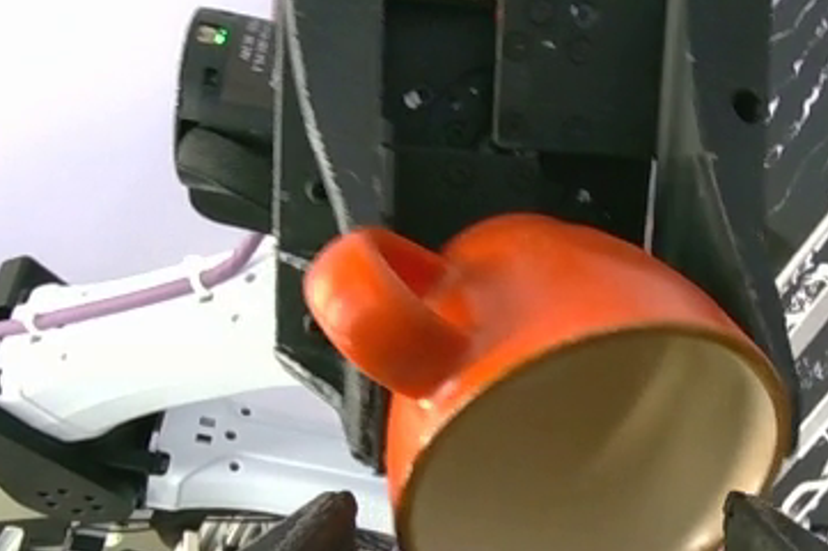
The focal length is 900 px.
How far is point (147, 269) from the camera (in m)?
0.744
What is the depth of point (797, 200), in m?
0.643
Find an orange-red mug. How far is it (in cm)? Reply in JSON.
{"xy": [583, 405], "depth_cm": 15.4}
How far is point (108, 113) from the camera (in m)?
0.669
